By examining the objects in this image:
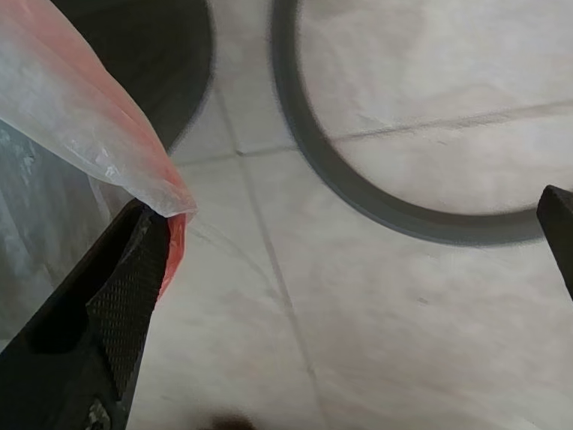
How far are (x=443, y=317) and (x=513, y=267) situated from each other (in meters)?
0.069

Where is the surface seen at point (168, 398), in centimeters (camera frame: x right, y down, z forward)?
(-12.0, 18.6, 49.6)

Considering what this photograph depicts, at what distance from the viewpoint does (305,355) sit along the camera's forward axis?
429mm

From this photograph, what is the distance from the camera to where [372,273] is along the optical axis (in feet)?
1.209

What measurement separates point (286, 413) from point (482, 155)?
31.6cm

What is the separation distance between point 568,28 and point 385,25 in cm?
10.0

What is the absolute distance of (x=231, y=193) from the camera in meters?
0.354

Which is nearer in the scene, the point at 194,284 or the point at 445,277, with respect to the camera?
the point at 445,277

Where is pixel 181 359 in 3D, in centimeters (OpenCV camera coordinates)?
(-9.9, 13.5, 46.1)

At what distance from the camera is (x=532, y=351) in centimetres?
38.0

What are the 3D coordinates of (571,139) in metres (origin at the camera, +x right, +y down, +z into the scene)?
(0.175, -0.046, 0.286)

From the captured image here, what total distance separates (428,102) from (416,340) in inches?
8.01

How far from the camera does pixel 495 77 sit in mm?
276

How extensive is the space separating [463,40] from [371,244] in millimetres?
153

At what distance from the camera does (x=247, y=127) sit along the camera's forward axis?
0.325 metres

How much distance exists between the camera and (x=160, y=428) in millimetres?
526

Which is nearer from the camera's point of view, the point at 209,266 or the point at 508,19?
the point at 508,19

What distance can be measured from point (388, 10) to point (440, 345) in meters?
0.266

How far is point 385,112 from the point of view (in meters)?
0.300

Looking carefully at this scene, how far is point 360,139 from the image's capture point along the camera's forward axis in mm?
313

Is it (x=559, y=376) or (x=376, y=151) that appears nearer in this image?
(x=376, y=151)

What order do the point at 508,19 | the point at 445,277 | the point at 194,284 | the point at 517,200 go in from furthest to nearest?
the point at 194,284, the point at 445,277, the point at 517,200, the point at 508,19

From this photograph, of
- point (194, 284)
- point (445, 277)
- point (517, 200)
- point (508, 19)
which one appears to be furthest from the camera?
point (194, 284)
